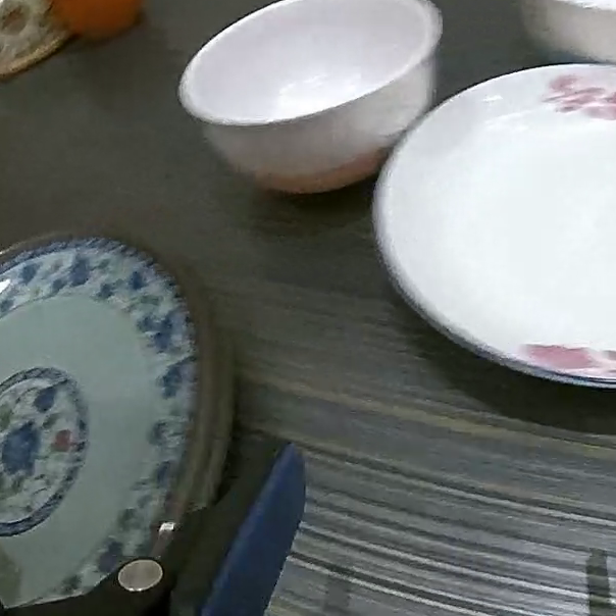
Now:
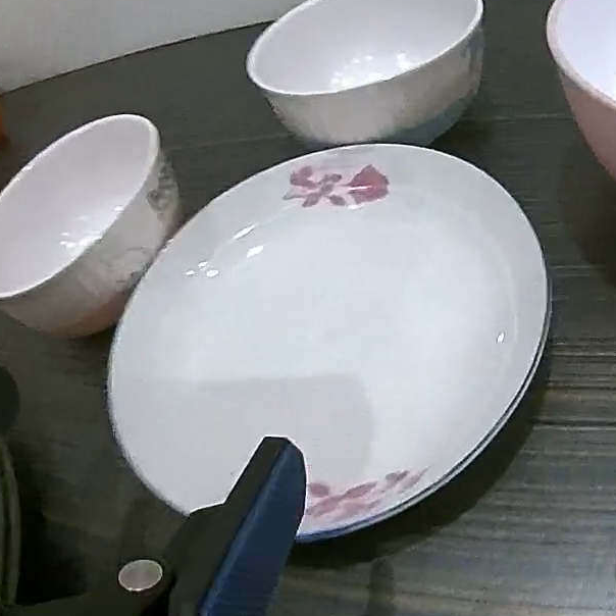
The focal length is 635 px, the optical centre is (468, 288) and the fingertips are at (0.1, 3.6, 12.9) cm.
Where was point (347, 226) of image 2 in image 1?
[609, 135]
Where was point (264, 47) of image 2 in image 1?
out of view
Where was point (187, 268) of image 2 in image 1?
[448, 141]
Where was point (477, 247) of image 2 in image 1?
out of view
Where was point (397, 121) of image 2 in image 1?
out of view
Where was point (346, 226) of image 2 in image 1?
[608, 135]
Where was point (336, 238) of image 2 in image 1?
[599, 142]
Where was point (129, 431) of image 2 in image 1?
[412, 276]
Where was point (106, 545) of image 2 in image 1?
[324, 408]
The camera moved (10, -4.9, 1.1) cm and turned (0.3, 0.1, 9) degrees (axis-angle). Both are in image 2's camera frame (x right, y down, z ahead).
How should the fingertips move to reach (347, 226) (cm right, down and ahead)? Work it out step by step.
Same point in image 1: (609, 135)
Lens distortion: small
Corrected for the turn = (609, 135) rotated by (-0.3, -0.1, -9) degrees = (582, 119)
Shift in x = 582 - 347 = 235 px
Pixels from centre = 582 - 468 = 114 px
Depth = (focal length * move right - pixels from centre * move ahead) / shift = (635 * 10 - 114 * 1.1) / 235 = (6350 - 125.4) / 235 = 6224.6 / 235 = 26.5 cm
Right of the camera = (x - centre x) * depth / focal length = (347 - 468) * 26.5 / 635 = -5.0 cm
Down from the camera = (y - centre y) * depth / focal length = (226 - 288) * 26.5 / 635 = -2.6 cm
From the fingertips = (right, down, depth) - fingertips = (-5.0, -2.6, 26.5) - (0.1, 3.6, 12.9) = (-5.1, -6.2, 13.6) cm
Between the fingers? no
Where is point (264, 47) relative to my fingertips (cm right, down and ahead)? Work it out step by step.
Same point in image 1: out of view, so can't triangulate
Depth by eye ~ 28.1 cm
Right of the camera ~ -9.9 cm
Down from the camera ~ -11.7 cm
From the fingertips = (right, down, depth) - fingertips = (-9.9, -11.7, 28.1) - (0.1, 3.6, 12.9) = (-10.0, -15.3, 15.2) cm
Between the fingers? no
